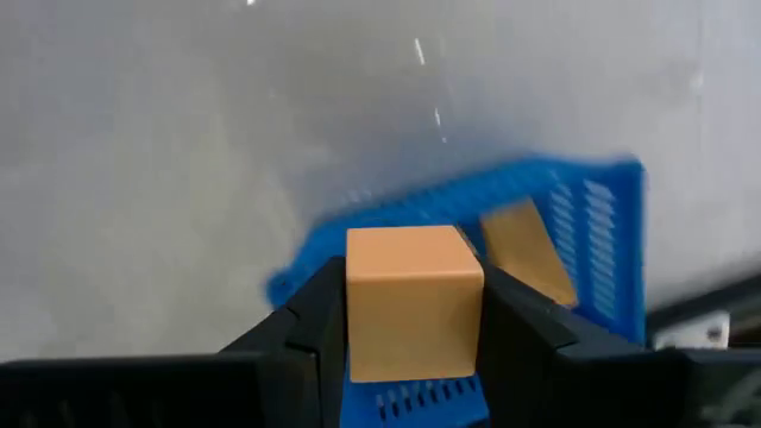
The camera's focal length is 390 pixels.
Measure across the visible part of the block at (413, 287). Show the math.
Physical size ~ 3.9 cm
Endpoints: (412, 227), (417, 379)
Size in pixels = sqrt((417 - 412)**2 + (379 - 227)**2) = 152 px
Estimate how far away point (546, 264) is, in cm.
18.0
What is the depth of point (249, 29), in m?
0.162
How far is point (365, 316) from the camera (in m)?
0.087
